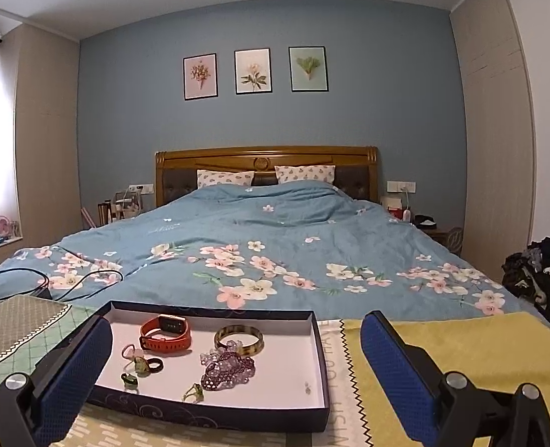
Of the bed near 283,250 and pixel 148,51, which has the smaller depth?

Should be the bed near 283,250.

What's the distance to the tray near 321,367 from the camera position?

Looks like 0.29 m.

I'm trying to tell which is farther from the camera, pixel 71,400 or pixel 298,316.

My answer is pixel 298,316.

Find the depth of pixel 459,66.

Somewhere near 2.13 m.

